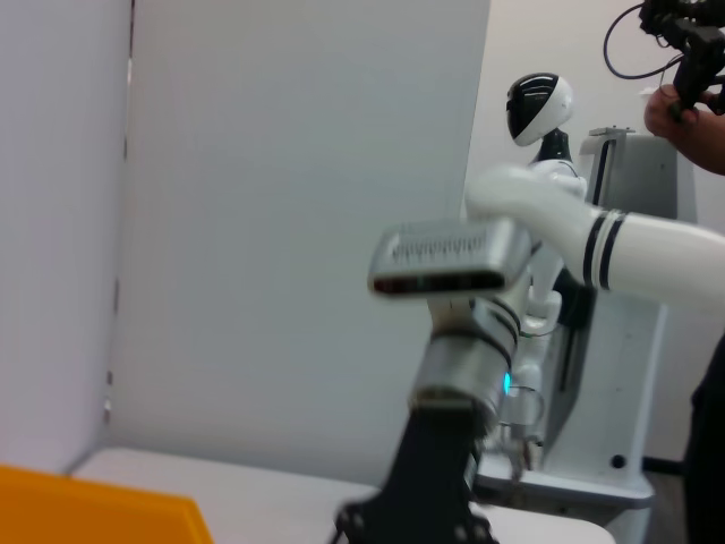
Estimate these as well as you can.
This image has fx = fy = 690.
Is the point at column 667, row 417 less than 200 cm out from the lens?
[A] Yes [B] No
B

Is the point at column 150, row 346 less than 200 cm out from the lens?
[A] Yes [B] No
A

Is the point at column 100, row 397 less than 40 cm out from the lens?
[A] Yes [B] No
B

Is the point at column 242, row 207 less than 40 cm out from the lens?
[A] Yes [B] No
B

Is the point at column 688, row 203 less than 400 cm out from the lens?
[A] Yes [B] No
A

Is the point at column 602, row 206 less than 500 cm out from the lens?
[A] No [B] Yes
B

